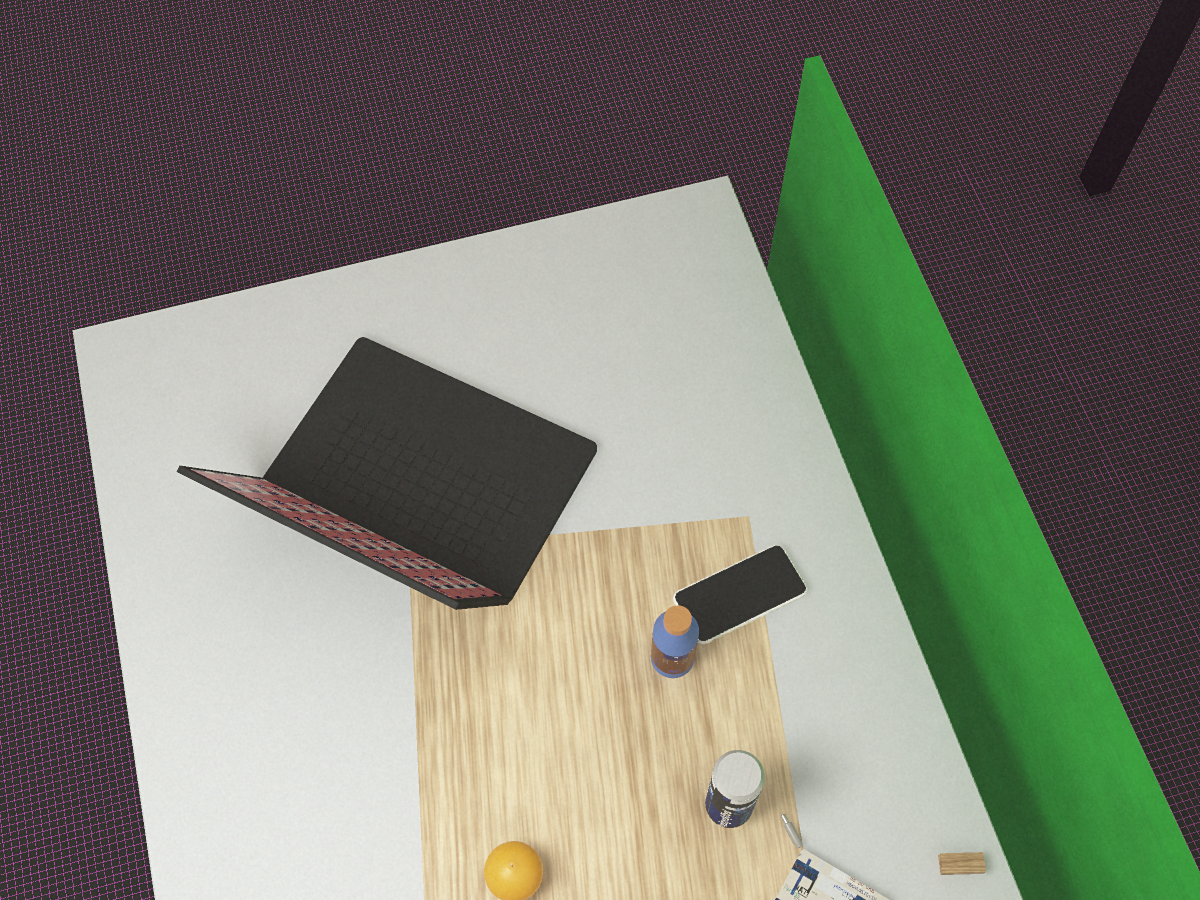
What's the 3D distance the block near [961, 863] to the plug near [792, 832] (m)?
About 0.18 m apart.
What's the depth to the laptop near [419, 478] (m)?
The depth is 1.77 m.
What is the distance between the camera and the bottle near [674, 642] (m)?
Close to 1.58 m.
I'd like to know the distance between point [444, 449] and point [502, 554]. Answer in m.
Roughly 0.16 m in a straight line.
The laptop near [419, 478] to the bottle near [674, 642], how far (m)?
Looks like 0.40 m.
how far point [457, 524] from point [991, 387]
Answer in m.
Just about 1.28 m.
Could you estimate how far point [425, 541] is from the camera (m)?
About 1.73 m from the camera.
